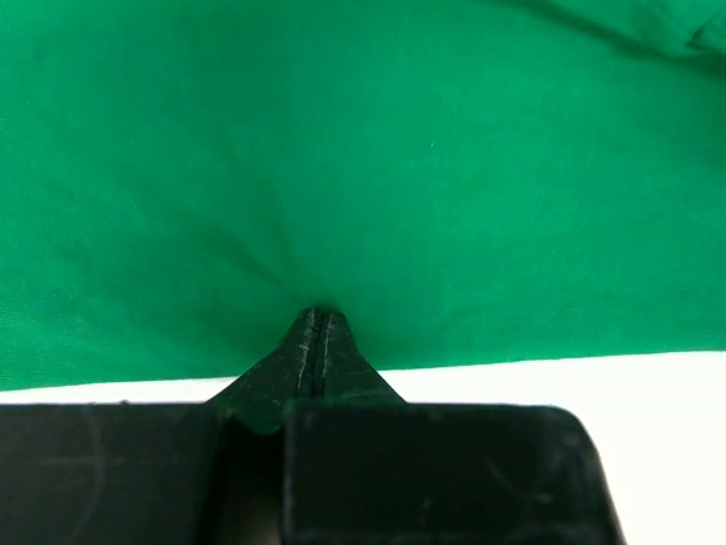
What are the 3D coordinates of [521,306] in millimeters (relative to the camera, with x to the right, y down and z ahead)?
(48, 10, 150)

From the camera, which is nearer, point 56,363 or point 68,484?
point 68,484

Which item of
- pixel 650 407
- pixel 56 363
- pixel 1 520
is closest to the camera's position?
pixel 1 520

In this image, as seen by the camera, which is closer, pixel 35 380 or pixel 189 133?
pixel 189 133

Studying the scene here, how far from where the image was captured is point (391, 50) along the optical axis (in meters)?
0.120

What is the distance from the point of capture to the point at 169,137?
4.90 inches

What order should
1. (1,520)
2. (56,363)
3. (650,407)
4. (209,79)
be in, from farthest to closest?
(650,407) > (56,363) > (209,79) > (1,520)

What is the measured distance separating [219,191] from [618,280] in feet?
0.387

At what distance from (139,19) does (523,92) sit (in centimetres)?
9.6

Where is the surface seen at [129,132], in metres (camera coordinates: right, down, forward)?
(-0.060, -0.036, 0.123)

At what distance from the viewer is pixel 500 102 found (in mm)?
126

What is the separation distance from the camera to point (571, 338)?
0.157 m

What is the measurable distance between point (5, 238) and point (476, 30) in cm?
13.7

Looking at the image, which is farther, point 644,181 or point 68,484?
point 644,181

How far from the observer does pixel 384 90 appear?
123 millimetres

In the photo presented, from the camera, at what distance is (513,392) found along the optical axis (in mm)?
166

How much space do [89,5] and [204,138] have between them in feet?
0.127

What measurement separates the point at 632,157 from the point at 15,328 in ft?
0.600

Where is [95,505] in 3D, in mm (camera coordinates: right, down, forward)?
(-17, 15, 30)

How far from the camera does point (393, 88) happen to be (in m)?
0.123

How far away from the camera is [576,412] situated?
0.172 meters

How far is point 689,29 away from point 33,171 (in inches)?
6.59

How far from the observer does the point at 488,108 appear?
0.127 meters
